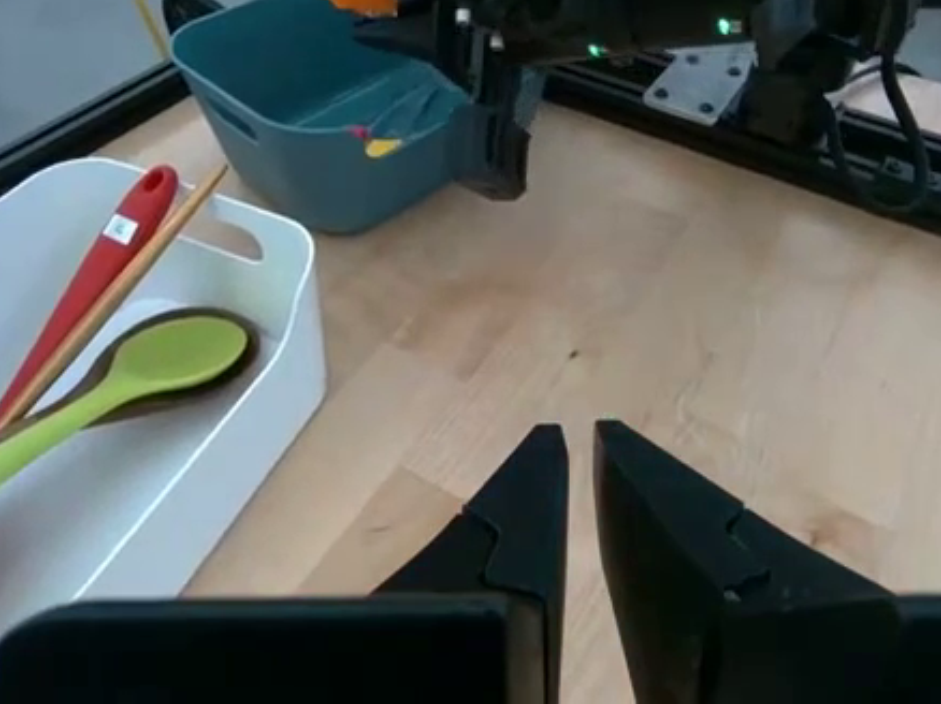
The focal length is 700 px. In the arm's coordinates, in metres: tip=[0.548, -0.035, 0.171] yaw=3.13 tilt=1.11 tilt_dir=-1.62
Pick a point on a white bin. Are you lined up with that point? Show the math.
White bin: at (278, 284)
Going straight down, the gripper lands: below the image
Error right in the image ≈ -0.102 m
Error up in the image ≈ 0.161 m
Image right, in the arm's axes = (cos(yaw), sin(yaw)) = (cos(3.13), sin(3.13)) = (-1.000, 0.012)
Image up, in the arm's axes = (-sin(yaw), cos(yaw)) = (-0.012, -1.000)
Move = error right × image right + error up × image up = -0.102 × (-1.000, 0.012) + 0.161 × (-0.012, -1.000) = (0.100, -0.162) m
New position = tip + move = (0.548, -0.035) + (0.100, -0.162) = (0.648, -0.197) m
Length of the move = √(0.100² + (-0.162)²) = 0.190 m
Lined up (within 0.02 m)? 0.190 ≥ 0.02, so no
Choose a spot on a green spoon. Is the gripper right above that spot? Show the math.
Green spoon: at (136, 370)
Going straight down, the gripper lands: below the image
Error right in the image ≈ -0.150 m
Error up in the image ≈ 0.118 m
Image right, in the arm's axes = (cos(yaw), sin(yaw)) = (cos(3.13), sin(3.13)) = (-1.000, 0.012)
Image up, in the arm's axes = (-sin(yaw), cos(yaw)) = (-0.012, -1.000)
Move = error right × image right + error up × image up = -0.150 × (-1.000, 0.012) + 0.118 × (-0.012, -1.000) = (0.149, -0.120) m
New position = tip + move = (0.548, -0.035) + (0.149, -0.120) = (0.697, -0.155) m
Length of the move = √(0.149² + (-0.120)²) = 0.191 m
Lined up (within 0.02 m)? 0.191 ≥ 0.02, so no
